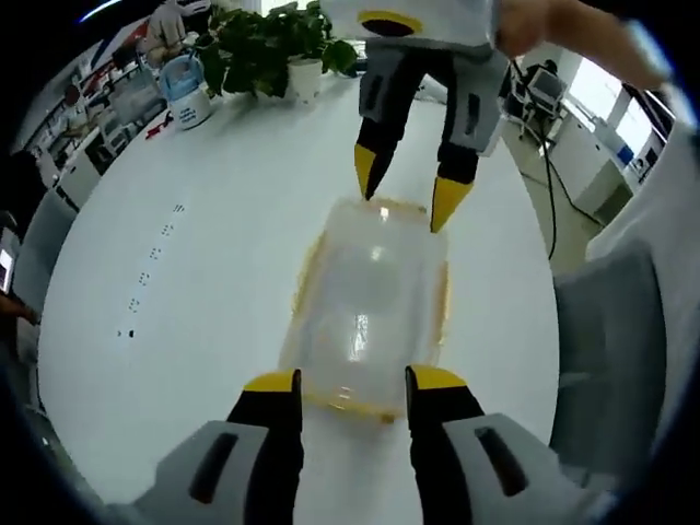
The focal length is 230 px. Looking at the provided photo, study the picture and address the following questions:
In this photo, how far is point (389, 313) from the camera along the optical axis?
0.233 m

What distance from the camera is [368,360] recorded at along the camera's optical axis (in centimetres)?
21.1

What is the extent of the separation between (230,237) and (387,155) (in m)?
0.217

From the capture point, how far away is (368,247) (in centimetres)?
26.7

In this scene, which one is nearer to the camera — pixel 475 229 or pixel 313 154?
pixel 475 229

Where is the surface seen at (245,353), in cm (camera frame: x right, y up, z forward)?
(-11.2, -9.4, 20.5)

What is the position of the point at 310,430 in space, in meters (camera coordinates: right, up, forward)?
(-0.042, -0.160, 0.175)

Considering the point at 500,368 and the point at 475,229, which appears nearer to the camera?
the point at 500,368

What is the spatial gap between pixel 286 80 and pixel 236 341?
48.9 cm

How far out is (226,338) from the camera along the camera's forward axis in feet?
0.689

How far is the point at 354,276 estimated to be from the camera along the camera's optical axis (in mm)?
250

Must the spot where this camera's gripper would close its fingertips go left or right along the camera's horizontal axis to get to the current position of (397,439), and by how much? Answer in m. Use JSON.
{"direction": "right", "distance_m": 0.044}

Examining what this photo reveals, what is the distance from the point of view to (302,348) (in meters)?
0.213

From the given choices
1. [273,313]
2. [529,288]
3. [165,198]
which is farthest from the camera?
[165,198]

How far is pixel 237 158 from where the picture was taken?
0.340 metres

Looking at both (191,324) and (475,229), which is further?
(475,229)

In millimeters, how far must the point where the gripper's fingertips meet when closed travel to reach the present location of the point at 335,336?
100

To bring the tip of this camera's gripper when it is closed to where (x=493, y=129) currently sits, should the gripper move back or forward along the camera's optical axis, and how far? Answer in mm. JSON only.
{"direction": "back", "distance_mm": 28}

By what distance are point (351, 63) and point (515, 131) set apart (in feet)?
9.341

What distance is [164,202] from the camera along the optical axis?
0.293m

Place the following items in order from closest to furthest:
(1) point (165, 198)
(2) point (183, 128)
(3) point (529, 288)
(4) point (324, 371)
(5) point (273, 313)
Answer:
(4) point (324, 371)
(5) point (273, 313)
(3) point (529, 288)
(1) point (165, 198)
(2) point (183, 128)

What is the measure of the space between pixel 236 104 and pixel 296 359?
0.631m

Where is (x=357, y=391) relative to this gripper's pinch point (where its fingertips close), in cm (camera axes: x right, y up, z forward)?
(0.5, -7.2, 7.2)

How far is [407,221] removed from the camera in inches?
11.34

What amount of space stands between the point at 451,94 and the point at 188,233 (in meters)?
0.341

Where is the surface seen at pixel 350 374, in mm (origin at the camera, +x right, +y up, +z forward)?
(-4, -108, 203)

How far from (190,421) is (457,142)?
0.349 meters
